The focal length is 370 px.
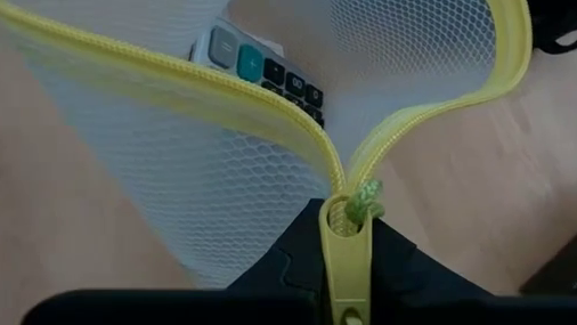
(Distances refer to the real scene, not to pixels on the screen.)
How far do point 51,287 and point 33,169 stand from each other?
0.08 m

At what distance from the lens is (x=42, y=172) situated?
10.16 inches

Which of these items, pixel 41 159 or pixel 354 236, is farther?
pixel 41 159

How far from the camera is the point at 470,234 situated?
0.973ft

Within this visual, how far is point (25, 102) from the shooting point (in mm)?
265

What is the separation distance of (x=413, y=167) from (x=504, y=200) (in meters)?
0.08

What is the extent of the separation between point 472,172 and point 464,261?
2.94 inches

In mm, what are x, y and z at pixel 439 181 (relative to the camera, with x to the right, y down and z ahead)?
(125, 16, 306)

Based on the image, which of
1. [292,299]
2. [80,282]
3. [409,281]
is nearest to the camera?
[292,299]

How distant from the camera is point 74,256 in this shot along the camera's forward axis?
0.25 meters

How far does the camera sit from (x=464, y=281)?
0.200 feet

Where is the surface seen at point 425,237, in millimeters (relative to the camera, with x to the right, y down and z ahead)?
(108, 59, 291)

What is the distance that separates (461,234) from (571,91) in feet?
0.63

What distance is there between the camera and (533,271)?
0.972ft

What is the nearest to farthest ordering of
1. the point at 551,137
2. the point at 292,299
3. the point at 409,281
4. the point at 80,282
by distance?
the point at 292,299, the point at 409,281, the point at 80,282, the point at 551,137

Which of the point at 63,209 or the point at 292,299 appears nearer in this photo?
the point at 292,299

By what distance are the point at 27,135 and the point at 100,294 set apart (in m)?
0.28

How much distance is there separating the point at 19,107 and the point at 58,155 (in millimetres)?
45

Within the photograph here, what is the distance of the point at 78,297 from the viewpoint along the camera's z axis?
0.116 feet

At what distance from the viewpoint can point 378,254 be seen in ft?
0.23

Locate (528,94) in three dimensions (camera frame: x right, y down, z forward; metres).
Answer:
(0.226, -0.064, 0.340)

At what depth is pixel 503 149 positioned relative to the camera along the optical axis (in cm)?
32.3

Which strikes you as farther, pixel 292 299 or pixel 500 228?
pixel 500 228
